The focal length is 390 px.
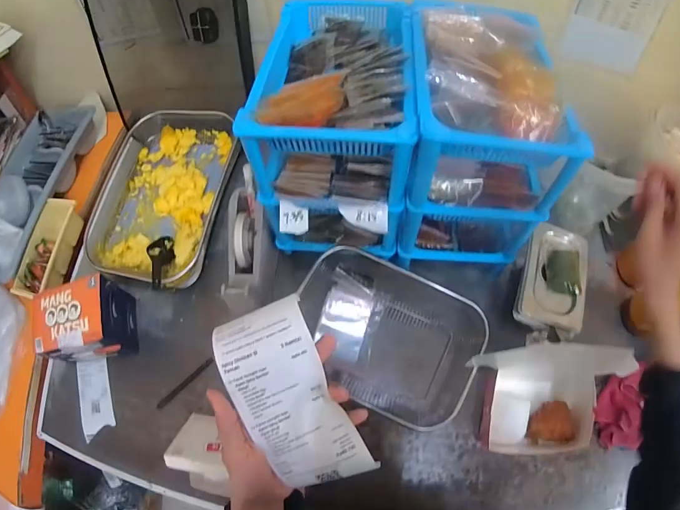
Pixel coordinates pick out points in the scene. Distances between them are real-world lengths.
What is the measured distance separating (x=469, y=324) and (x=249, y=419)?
0.435m

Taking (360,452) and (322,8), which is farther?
(322,8)

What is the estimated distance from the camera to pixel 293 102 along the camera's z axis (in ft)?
1.208

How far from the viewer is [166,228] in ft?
2.260

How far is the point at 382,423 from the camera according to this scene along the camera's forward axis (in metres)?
0.554

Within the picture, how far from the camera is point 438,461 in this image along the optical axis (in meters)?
0.522

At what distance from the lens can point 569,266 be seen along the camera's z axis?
531 millimetres

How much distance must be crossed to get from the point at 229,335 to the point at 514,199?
1.300 feet

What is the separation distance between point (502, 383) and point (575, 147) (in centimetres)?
34.9

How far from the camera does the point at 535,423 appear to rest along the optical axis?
500 mm

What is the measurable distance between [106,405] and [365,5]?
80.3 centimetres

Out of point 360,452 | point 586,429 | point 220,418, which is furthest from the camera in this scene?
point 586,429

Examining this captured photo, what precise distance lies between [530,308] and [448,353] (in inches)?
5.96

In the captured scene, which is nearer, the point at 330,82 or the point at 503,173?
the point at 330,82

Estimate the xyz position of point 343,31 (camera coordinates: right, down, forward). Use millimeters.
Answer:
(0, -323, 492)

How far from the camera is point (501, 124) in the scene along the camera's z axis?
15.69 inches

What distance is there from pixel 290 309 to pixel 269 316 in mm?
19

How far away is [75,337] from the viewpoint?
49.3cm

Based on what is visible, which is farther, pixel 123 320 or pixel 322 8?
pixel 123 320

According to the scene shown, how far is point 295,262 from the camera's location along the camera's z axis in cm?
67.3

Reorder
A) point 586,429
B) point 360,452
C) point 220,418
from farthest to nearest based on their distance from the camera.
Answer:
point 586,429 → point 360,452 → point 220,418

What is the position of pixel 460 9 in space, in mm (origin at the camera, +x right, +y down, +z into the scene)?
(165, -345, 443)

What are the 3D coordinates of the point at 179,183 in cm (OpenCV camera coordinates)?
(-32.3, -13.9, 71.5)
